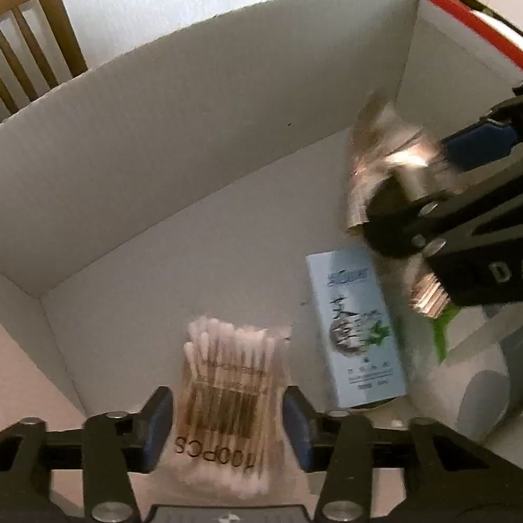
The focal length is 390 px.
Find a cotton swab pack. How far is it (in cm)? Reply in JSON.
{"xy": [227, 427], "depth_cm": 15.9}
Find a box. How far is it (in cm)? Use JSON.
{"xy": [355, 323], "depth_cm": 16.0}
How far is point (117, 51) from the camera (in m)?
0.793
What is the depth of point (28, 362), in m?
0.159
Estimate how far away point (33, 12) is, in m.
0.559
